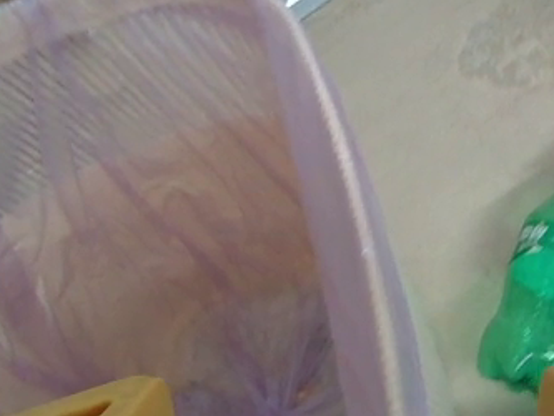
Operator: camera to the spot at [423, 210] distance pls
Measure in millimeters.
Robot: 481 millimeters
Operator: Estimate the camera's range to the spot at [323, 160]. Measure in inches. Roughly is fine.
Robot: 7 inches
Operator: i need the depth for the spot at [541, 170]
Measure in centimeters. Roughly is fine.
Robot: 46 centimeters
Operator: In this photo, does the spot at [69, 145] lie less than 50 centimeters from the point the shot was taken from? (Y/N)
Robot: Y
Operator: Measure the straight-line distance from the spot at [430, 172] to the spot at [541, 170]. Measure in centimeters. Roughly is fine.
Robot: 8 centimeters
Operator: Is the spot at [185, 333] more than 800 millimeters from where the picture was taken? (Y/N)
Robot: N
